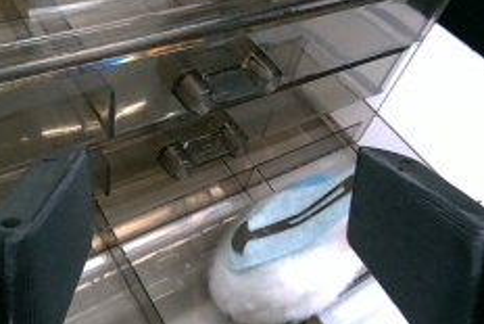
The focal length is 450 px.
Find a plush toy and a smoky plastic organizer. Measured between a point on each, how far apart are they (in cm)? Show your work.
Plush toy: at (293, 260), depth: about 14.4 cm
Smoky plastic organizer: at (61, 51), depth: about 10.9 cm
Difference across the image: about 8.5 cm
Depth difference = 14.4 - 10.9 = 3.5 cm
Straight-line distance = sqrt(difference across the image^2 + depth difference^2) = sqrt(8.5^2 + 3.5^2) = 9.2 cm
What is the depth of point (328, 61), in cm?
16.9
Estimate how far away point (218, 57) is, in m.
0.134
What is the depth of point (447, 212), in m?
0.079
